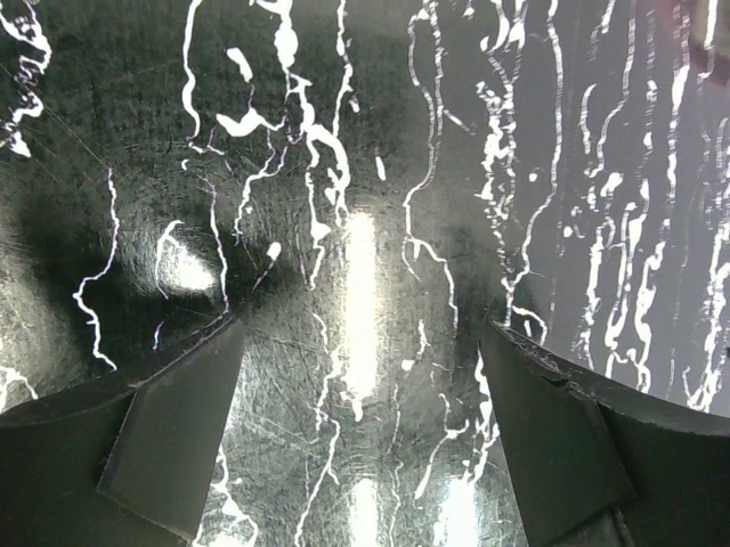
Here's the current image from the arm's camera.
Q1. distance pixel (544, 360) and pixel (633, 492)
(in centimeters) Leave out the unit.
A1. 4.3

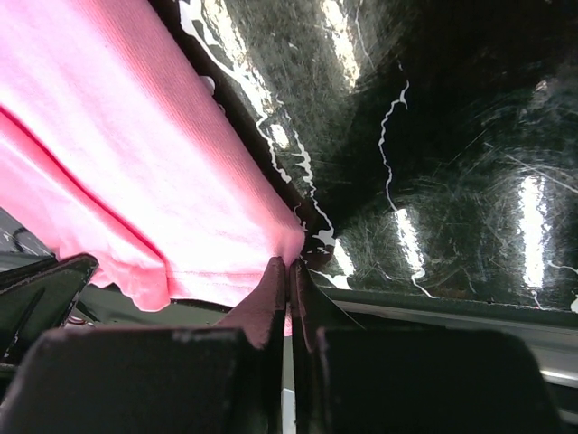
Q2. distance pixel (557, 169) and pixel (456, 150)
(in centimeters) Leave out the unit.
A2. 2.3

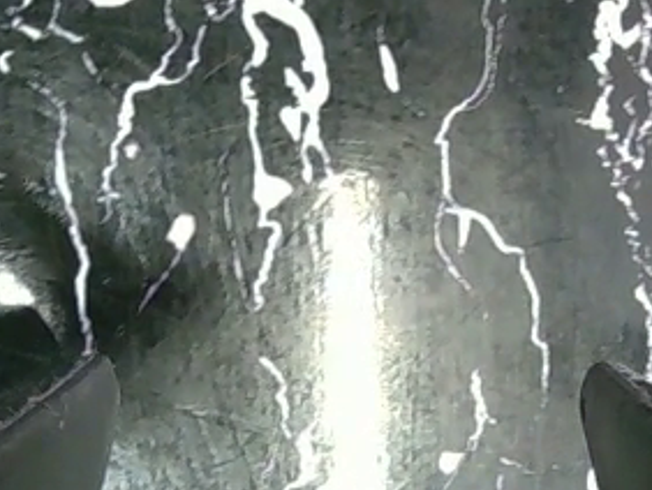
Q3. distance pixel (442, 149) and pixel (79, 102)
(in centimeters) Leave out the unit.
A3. 8.3

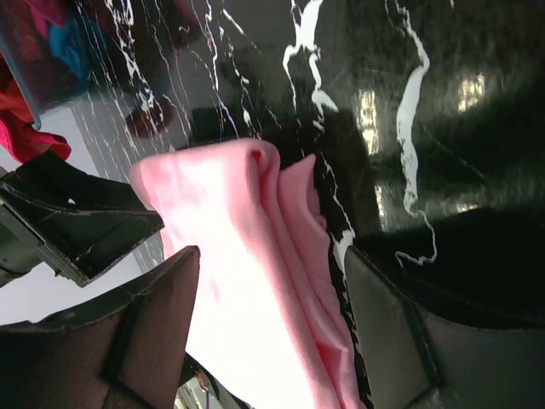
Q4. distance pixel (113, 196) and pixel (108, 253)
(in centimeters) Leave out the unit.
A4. 8.1

